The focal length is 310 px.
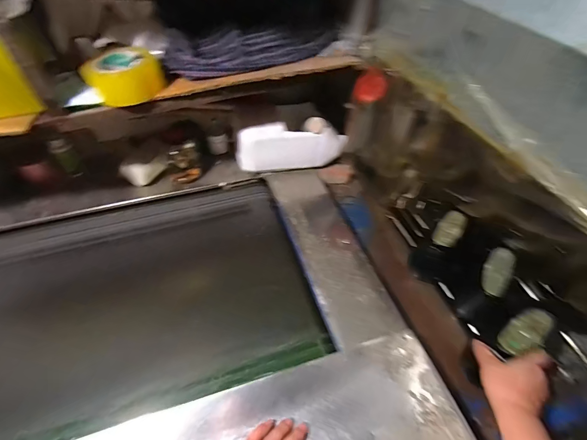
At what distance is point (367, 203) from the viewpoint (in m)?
0.842

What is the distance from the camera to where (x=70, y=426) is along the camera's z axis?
468 mm

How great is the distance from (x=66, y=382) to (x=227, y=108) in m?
0.672

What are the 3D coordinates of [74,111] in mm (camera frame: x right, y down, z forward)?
(-388, -193, 551)

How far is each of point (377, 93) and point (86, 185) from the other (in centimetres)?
79.8

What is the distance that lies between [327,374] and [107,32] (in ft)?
2.646

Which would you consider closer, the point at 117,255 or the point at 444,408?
the point at 444,408

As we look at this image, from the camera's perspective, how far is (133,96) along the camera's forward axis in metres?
0.553

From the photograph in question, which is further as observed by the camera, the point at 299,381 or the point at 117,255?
the point at 117,255

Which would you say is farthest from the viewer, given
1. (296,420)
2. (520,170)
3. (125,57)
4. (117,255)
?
(117,255)

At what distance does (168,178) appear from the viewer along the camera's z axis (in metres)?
0.813

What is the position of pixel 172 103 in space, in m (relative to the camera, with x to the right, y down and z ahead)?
(-0.227, -0.219, 0.584)

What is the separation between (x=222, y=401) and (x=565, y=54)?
597 mm

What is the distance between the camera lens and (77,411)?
479mm

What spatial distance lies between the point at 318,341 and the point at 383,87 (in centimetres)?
51.5

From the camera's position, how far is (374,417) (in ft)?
1.482

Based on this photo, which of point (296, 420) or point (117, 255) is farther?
point (117, 255)

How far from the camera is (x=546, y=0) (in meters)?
0.318

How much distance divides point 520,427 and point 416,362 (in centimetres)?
14.5

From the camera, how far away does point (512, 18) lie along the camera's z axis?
34.4cm

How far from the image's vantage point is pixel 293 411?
45.8cm

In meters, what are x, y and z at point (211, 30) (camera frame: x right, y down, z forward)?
(-0.175, -0.403, 0.661)

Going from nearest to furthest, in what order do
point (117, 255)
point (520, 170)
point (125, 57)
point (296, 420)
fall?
point (520, 170), point (296, 420), point (125, 57), point (117, 255)
